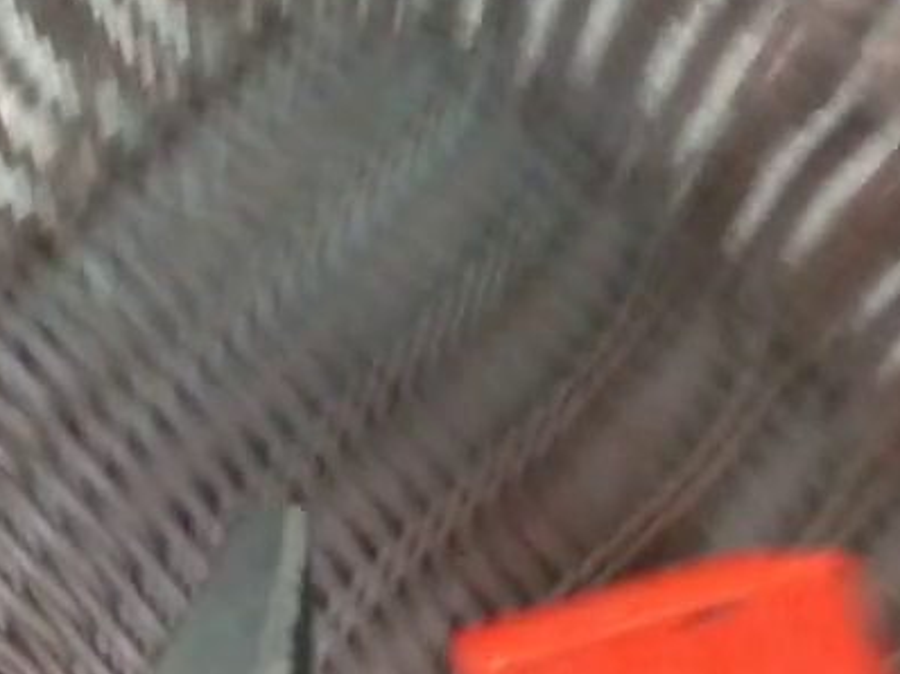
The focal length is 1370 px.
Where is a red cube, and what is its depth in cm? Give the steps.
Pixel: (675, 657)
Endpoints: (451, 638), (878, 638)
Apparent size = 878 − 451 = 427 px
Real size ≈ 5.9 cm
Distance = focal length × real size / apparent size = 1370 × 5.9 / 427 = 18.9 cm
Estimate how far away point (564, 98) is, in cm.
23.7
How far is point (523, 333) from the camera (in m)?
0.23
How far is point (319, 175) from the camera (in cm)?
24.0
